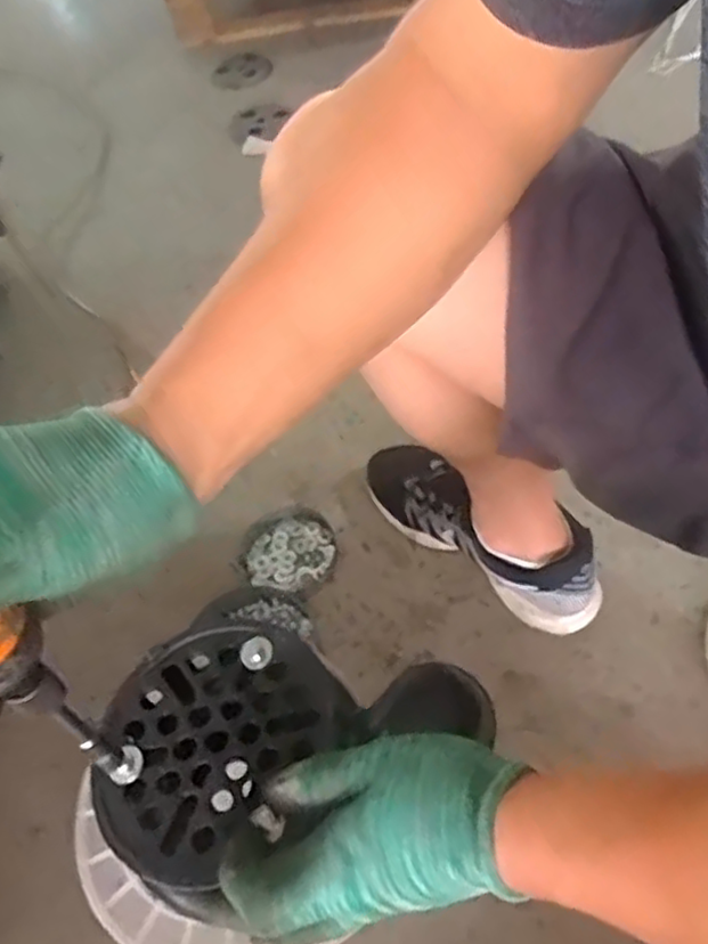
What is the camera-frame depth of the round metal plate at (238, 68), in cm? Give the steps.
Edges: (210, 79), (273, 64)
Actual size across the view: about 13.0 cm
Size in pixels = sqrt((273 - 210)^2 + (79 - 64)^2) = 65 px
Focal length: about 730 px
Depth = focal length * actual size / size in pixels = 730 * 13.0 / 65 = 146.0 cm
